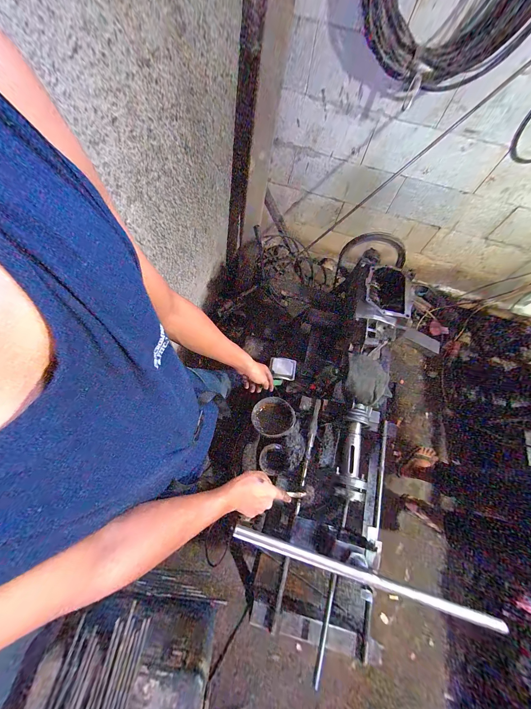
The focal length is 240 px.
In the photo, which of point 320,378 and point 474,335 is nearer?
point 320,378

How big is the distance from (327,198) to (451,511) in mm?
1731

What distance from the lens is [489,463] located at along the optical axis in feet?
3.874

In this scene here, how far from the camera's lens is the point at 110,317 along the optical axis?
23.8cm

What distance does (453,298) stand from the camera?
1708 mm

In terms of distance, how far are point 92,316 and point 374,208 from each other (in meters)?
1.604

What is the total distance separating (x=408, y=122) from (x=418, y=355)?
3.777 feet

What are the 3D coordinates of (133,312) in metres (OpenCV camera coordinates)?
(-0.133, -0.043, 0.247)

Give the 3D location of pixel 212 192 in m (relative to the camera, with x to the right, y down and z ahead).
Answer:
(-0.242, -0.740, 1.117)

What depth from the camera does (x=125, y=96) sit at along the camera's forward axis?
1.885ft

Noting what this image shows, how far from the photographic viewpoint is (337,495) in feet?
1.903

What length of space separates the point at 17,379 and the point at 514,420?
1834 millimetres

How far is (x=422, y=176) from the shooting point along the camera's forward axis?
1.150 m

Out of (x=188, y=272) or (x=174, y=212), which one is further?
(x=188, y=272)

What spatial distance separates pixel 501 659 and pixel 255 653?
3.217ft

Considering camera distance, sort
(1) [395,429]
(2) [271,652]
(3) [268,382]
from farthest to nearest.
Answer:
1. (1) [395,429]
2. (2) [271,652]
3. (3) [268,382]

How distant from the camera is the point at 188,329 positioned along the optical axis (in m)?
0.463

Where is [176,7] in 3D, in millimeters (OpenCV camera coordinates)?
(-233, -919, 652)

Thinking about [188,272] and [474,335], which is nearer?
[188,272]

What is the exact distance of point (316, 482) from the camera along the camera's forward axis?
0.606 metres

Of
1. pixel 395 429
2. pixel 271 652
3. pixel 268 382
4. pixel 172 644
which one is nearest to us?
pixel 268 382

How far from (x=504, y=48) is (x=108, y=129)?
1150 mm

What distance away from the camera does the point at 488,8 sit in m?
0.647
